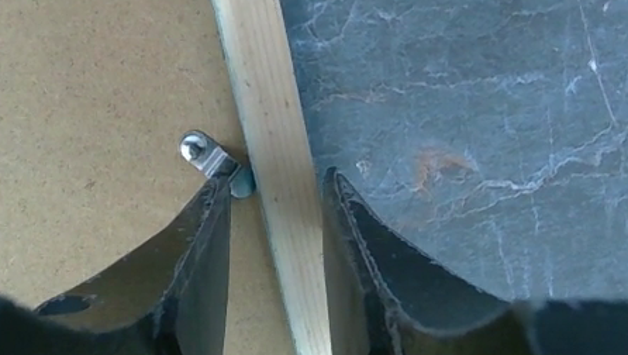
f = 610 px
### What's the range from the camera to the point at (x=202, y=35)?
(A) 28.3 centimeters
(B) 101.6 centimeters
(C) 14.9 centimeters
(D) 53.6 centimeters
C

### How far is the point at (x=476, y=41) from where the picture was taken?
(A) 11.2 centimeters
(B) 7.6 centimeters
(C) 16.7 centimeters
C

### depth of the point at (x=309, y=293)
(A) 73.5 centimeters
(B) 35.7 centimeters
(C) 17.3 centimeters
C

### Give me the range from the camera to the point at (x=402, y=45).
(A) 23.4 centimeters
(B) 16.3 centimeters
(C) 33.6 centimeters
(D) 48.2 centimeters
B

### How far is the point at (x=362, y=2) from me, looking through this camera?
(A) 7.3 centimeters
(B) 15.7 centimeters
B

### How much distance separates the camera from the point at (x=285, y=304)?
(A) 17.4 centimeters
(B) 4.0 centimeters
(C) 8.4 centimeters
A

